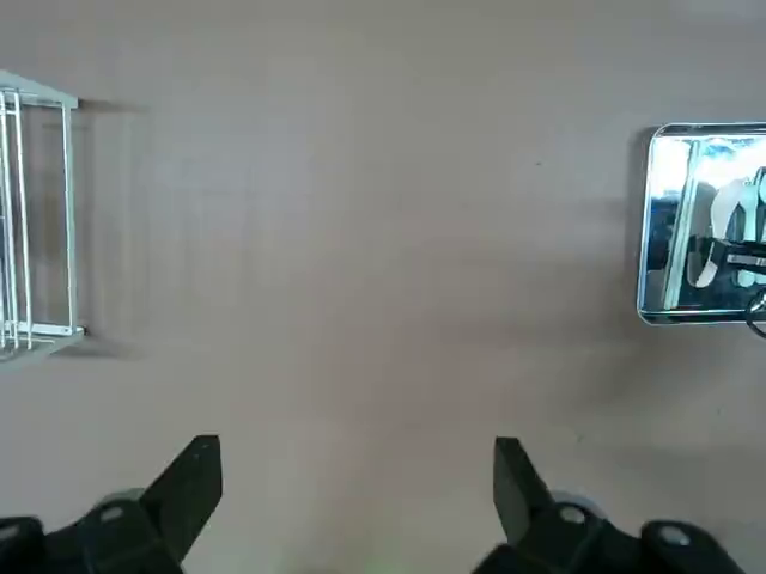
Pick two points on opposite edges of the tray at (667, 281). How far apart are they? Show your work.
Actual span ≈ 26.7 cm
Edges: (700, 123), (700, 324)
Apparent span = 324 − 123 = 201 px
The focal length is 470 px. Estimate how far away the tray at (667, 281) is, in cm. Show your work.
Depth = focal length × actual span / apparent span = 470 × 26.7 / 201 = 62.4 cm
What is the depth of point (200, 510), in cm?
12.6
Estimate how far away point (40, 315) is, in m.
0.63
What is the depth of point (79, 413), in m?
0.66
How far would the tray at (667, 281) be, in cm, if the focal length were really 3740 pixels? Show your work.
Depth = focal length × actual span / apparent span = 3740 × 26.7 / 201 = 496.8 cm
